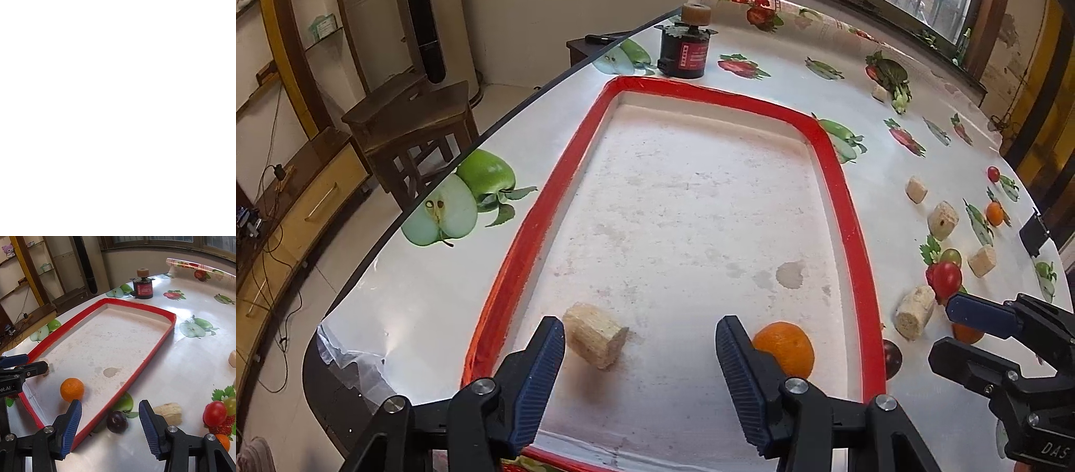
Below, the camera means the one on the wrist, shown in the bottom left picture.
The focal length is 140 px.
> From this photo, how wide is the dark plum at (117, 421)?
2.5 cm.
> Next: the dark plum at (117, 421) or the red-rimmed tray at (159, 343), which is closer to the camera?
The dark plum.
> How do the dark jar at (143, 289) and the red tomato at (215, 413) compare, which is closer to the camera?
The red tomato.
